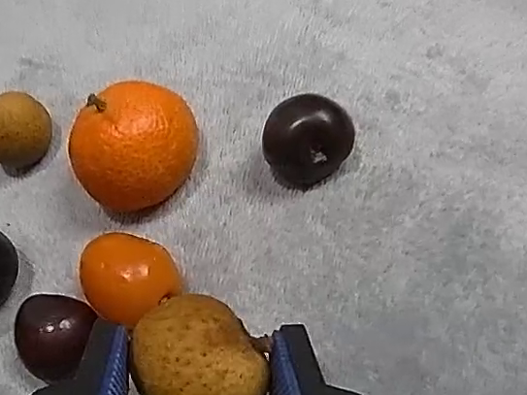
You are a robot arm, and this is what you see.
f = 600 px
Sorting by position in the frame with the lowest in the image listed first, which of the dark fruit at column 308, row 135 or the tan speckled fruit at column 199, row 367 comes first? the tan speckled fruit
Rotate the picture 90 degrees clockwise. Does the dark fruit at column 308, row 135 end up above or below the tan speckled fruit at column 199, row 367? below
